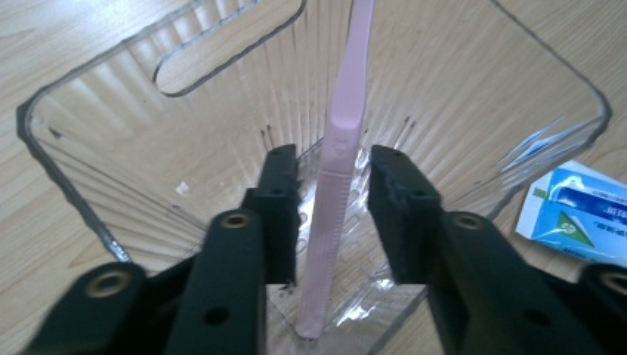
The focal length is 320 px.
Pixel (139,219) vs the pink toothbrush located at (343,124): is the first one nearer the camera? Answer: no
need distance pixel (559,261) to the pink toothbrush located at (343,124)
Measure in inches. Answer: 6.1 inches
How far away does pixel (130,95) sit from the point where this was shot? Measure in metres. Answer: 0.204 metres
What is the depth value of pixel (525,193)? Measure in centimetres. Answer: 18.4 centimetres
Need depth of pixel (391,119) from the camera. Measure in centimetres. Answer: 20.0 centimetres
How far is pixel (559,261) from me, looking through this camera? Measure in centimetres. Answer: 17.0 centimetres
